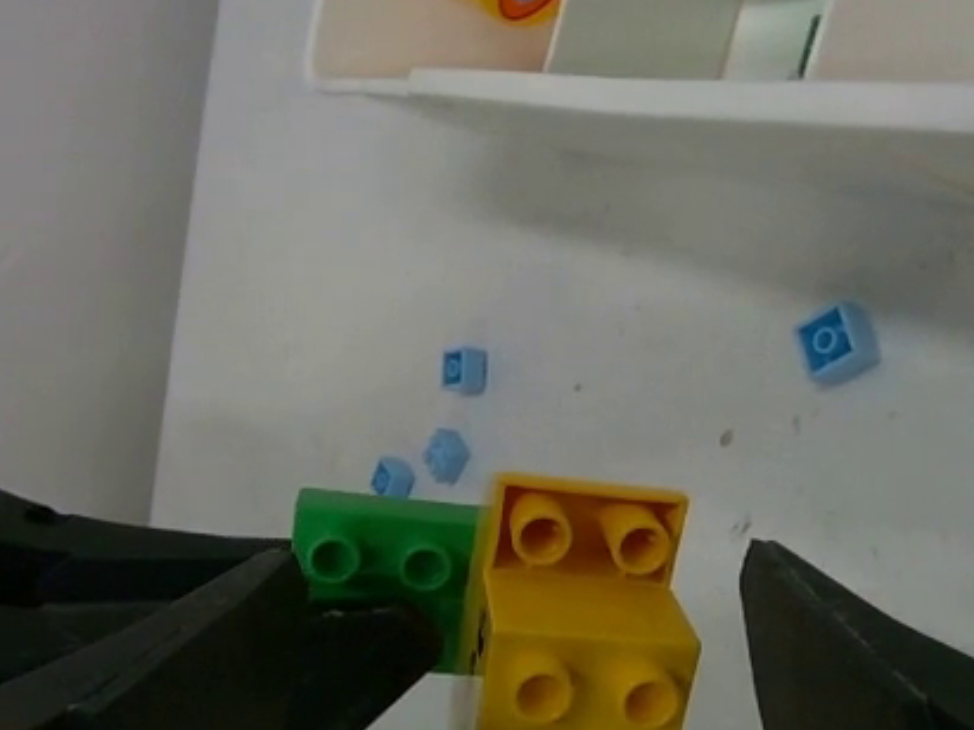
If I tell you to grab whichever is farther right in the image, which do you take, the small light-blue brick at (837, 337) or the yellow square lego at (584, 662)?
The small light-blue brick.

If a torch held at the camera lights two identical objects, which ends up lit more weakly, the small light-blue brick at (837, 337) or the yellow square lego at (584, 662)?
The small light-blue brick.

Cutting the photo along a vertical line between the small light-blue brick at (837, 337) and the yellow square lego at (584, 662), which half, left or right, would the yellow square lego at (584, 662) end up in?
Left.

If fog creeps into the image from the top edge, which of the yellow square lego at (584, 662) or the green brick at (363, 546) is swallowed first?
The green brick.

